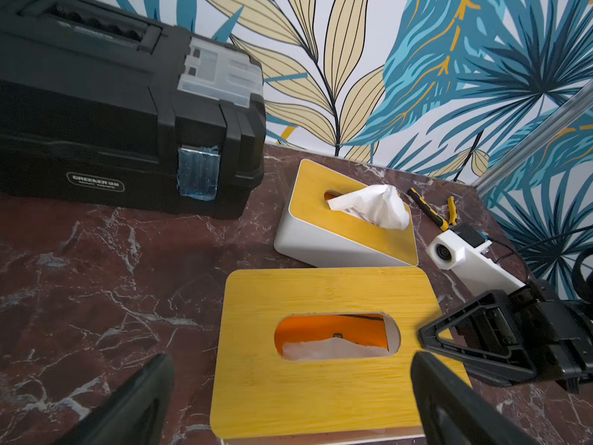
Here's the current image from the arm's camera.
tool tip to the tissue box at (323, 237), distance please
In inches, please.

10.5 in

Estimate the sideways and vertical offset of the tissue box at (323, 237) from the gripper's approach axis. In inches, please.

1.8 in to the right, 3.6 in down

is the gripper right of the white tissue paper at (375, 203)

no

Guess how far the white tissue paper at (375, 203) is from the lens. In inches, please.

14.1 in

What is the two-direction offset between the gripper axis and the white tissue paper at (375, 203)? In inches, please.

4.7 in to the right, 2.0 in down

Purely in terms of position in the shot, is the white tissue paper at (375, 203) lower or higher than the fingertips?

higher

